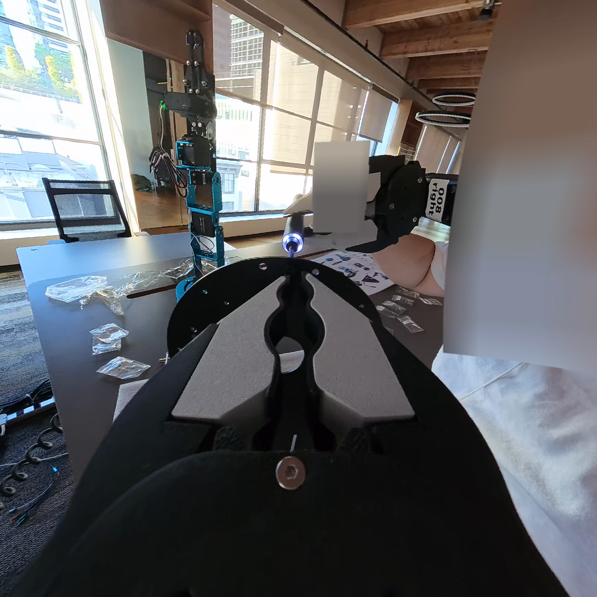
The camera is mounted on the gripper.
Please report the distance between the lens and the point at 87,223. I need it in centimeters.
201.3 centimeters

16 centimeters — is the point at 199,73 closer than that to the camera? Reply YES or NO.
NO

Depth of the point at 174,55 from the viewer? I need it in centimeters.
246.7 centimeters

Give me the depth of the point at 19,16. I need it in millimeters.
2049 millimeters

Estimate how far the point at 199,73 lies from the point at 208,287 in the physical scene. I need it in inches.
14.8 inches

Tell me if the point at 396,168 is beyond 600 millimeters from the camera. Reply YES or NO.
NO

